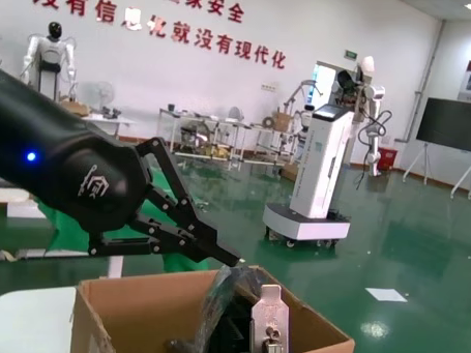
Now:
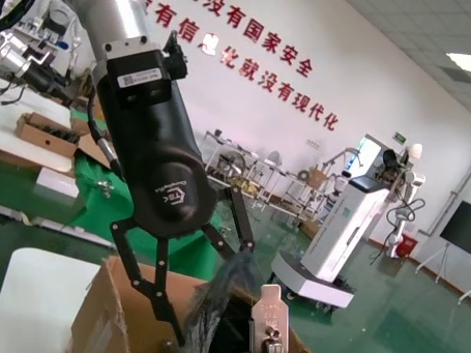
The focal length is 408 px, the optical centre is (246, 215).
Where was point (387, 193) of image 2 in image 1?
[352, 115]
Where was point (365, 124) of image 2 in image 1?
[314, 52]
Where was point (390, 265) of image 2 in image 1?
[377, 182]
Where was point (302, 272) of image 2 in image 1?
[294, 217]
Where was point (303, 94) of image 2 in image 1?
[243, 41]
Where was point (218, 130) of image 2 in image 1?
[171, 105]
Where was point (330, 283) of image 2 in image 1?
[324, 219]
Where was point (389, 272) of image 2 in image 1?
[378, 189]
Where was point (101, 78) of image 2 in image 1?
moved
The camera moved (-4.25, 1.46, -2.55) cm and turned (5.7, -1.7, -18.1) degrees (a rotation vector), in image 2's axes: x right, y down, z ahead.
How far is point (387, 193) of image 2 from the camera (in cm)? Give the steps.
Same point in image 1: (352, 115)
Lens distortion: small
Without the rotation = (352, 115) rotated by (-5.7, 1.7, 18.1) degrees = (383, 195)
Disparity in x = 383 − 387 = -4 px, too small to triangulate
Depth by eye ≈ 331.7 cm
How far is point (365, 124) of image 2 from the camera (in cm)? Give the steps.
Same point in image 1: (314, 52)
Lens distortion: small
Without the rotation = (314, 52) rotated by (-5.7, 1.7, 18.1) degrees = (364, 126)
Disparity in y = 126 − 124 = 2 px, too small to triangulate
Depth by eye ≈ 701.4 cm
